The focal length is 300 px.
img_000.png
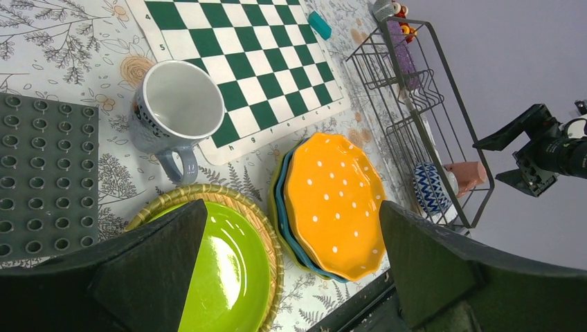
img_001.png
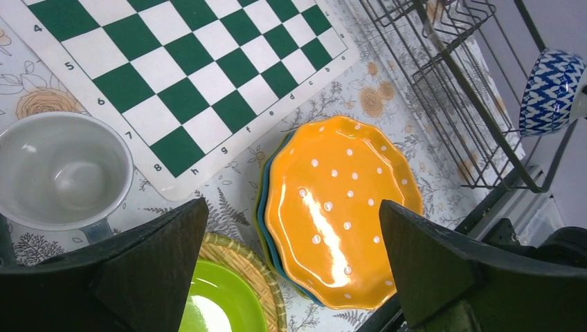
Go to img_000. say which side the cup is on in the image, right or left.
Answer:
left
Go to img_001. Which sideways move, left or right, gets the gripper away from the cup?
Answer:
right
